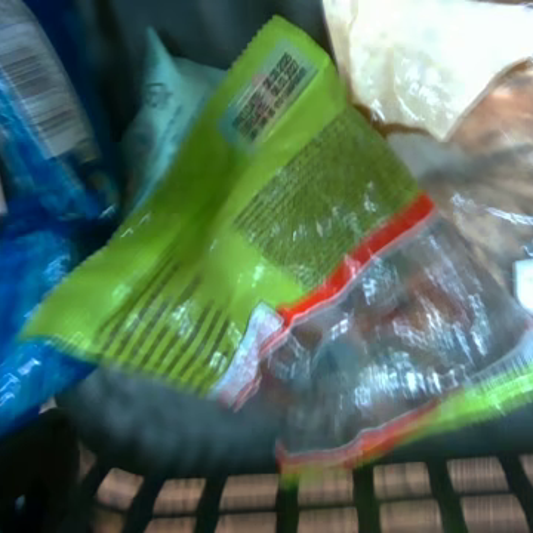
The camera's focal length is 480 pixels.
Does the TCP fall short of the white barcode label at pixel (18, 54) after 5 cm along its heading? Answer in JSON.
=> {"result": true}
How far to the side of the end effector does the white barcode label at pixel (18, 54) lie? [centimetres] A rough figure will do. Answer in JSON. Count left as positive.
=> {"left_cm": 10}
